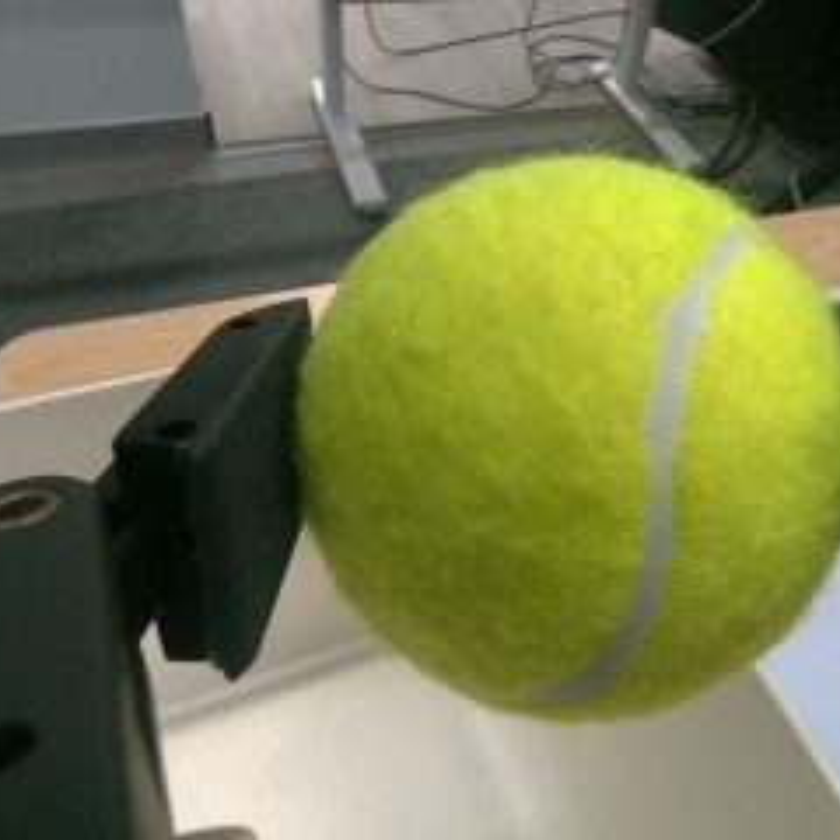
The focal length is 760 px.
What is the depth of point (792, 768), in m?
0.148
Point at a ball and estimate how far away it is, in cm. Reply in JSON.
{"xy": [575, 411], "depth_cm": 5.8}
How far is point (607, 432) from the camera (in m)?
0.058
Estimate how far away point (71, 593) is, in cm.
6.0
